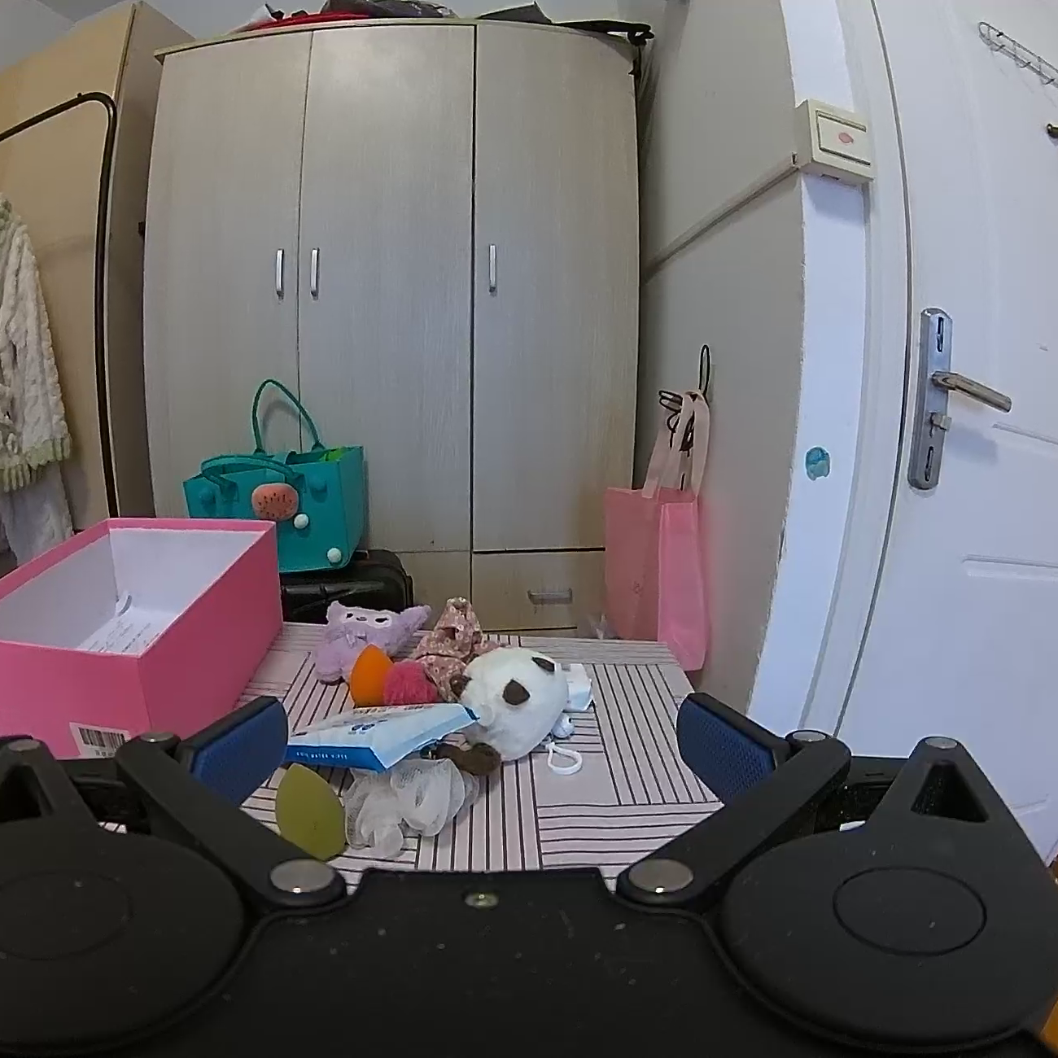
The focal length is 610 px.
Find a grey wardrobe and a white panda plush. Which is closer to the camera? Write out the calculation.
Grey wardrobe: pixel (393, 218), depth ~ 105.8 cm
White panda plush: pixel (515, 692), depth ~ 39.4 cm
Compare the depths: 39.4 < 105.8
Closer: white panda plush
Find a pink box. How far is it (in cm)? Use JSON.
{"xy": [140, 626], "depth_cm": 56.6}
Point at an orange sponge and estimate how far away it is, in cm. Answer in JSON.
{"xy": [370, 670], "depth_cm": 44.6}
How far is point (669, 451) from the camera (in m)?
0.960
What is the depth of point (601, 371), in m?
1.199
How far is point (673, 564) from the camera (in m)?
0.853
